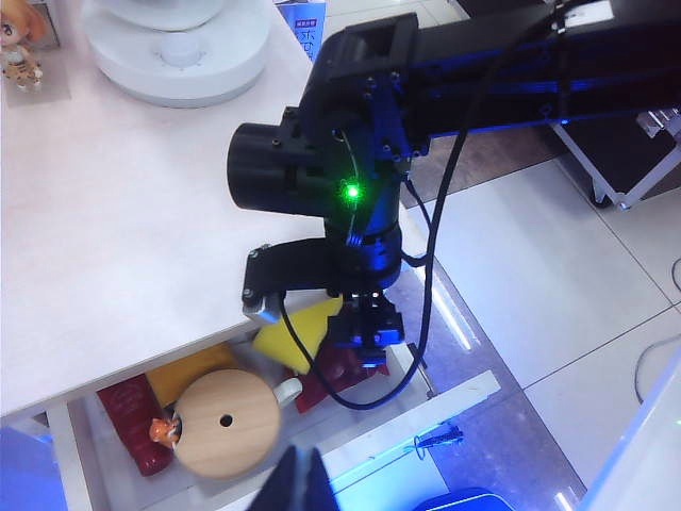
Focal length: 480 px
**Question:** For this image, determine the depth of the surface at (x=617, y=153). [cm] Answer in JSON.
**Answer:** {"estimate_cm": 146.3}

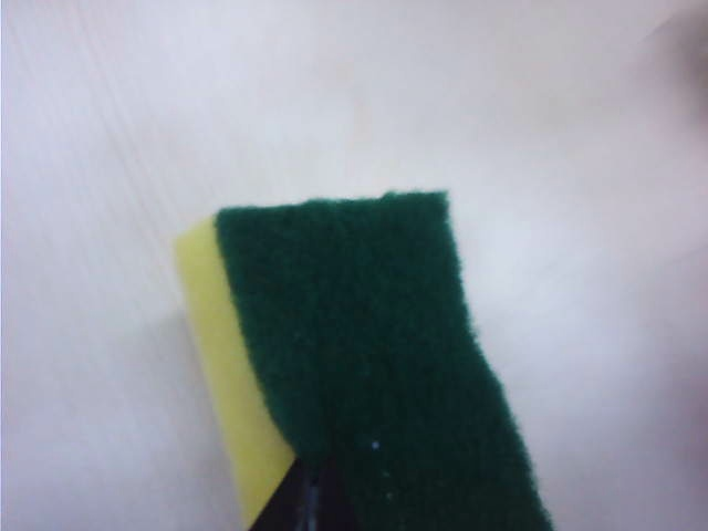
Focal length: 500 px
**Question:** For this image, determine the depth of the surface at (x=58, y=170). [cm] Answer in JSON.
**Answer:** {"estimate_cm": 17.8}

